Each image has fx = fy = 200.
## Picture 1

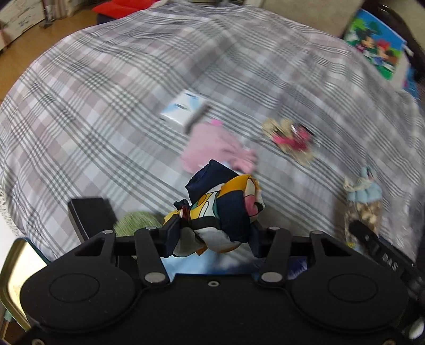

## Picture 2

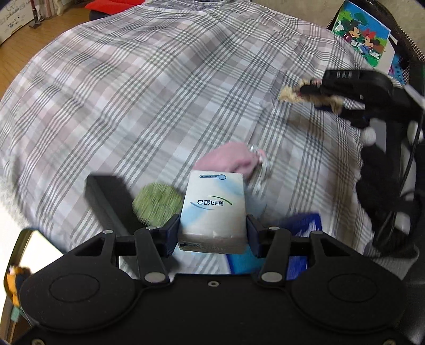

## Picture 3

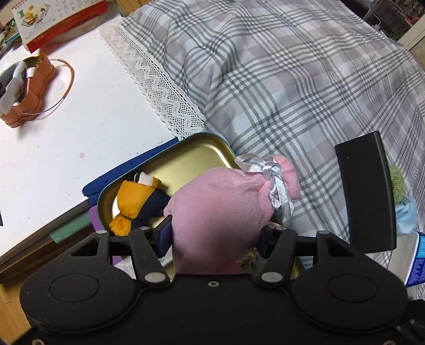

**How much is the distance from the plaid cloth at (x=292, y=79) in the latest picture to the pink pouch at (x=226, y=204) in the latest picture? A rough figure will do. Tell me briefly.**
Best guess: 241mm.

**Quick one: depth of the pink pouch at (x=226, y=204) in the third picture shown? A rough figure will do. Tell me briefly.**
109mm, roughly.

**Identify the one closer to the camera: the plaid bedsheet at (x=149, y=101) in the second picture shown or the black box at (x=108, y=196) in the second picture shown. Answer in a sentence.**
It looks like the black box is nearer.

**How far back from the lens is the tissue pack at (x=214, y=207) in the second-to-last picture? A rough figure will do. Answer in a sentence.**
That's 139mm.

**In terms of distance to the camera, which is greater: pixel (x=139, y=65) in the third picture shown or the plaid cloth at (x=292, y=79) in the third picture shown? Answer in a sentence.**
Pixel (x=139, y=65) in the third picture shown lies farther out.

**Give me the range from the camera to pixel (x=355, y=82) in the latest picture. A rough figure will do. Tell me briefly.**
280mm from the camera.

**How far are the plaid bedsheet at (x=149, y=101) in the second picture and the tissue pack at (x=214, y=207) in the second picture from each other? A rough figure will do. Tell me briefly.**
About 289mm.

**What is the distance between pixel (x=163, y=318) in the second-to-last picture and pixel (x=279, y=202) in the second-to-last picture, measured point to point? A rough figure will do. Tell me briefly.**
299mm

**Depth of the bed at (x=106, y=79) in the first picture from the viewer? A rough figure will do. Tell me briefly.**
Estimated at 319mm.

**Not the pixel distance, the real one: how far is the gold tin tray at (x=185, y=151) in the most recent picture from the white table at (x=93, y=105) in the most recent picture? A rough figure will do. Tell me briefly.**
About 207mm apart.

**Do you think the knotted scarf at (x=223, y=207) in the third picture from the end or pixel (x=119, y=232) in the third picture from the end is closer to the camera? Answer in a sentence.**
That's the knotted scarf at (x=223, y=207) in the third picture from the end.

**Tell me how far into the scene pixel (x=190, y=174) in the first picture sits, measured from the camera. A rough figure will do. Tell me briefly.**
299mm, roughly.

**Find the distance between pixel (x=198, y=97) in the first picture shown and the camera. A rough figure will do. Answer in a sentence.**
Pixel (x=198, y=97) in the first picture shown sits about 329mm away.

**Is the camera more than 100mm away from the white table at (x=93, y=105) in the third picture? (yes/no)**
Yes

